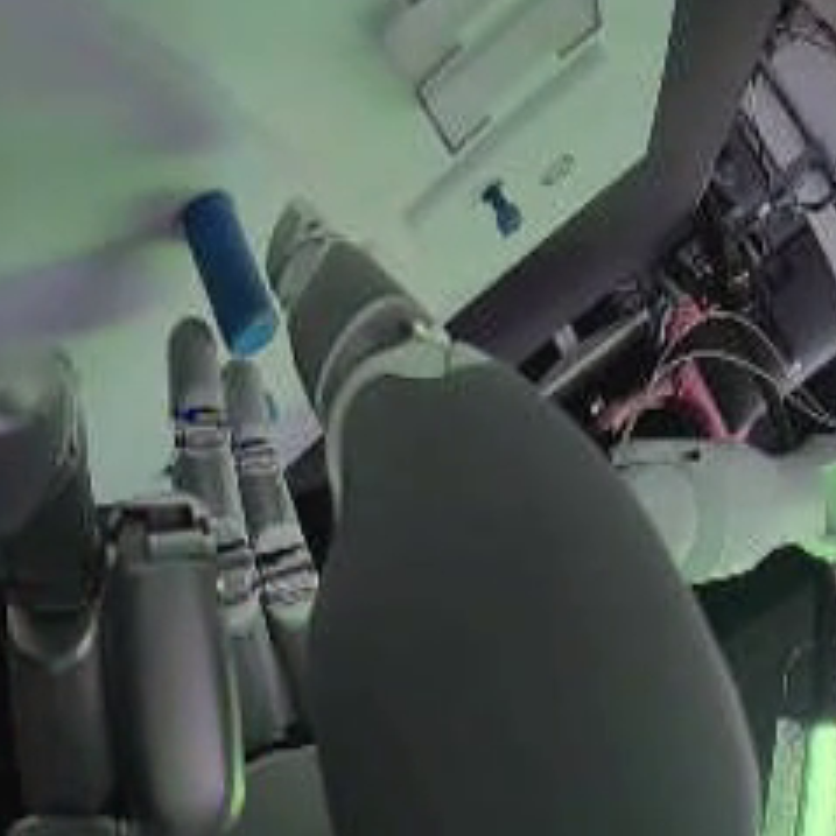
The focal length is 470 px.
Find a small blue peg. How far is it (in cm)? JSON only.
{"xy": [218, 267], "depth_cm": 12.1}
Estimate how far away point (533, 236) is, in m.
0.300
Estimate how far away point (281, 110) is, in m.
0.122
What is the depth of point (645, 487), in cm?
35.4
